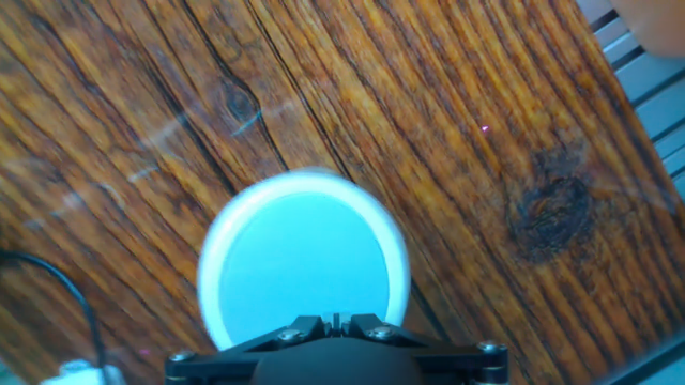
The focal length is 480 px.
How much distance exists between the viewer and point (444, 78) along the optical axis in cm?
41.8

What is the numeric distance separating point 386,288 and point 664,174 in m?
0.32

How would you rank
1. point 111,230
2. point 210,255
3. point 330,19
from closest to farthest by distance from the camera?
point 210,255 → point 330,19 → point 111,230

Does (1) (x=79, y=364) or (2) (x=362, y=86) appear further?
(1) (x=79, y=364)

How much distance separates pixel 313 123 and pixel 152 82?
137 millimetres

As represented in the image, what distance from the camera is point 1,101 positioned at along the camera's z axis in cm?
39.8

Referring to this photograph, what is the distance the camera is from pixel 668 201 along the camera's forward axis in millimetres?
454

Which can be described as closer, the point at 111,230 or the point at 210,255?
the point at 210,255

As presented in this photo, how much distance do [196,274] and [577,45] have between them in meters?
0.39

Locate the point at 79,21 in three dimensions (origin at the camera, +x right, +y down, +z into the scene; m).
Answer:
(-0.213, -0.133, 0.389)

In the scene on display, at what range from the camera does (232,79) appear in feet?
1.33

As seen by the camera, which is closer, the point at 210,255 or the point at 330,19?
the point at 210,255

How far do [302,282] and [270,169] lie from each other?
16.2 centimetres

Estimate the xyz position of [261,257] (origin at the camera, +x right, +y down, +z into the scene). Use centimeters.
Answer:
(-4.9, 4.0, 28.3)

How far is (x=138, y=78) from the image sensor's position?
40.2 centimetres

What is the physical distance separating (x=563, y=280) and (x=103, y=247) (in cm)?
42.6

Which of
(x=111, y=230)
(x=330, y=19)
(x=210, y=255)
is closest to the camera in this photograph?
(x=210, y=255)

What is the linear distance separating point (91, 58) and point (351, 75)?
8.38 inches

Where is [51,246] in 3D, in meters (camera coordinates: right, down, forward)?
(-0.259, 0.051, 0.428)

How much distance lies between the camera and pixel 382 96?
1.371ft

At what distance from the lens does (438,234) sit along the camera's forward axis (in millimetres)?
447

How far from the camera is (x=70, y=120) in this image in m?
0.41

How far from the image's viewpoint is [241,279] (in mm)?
283
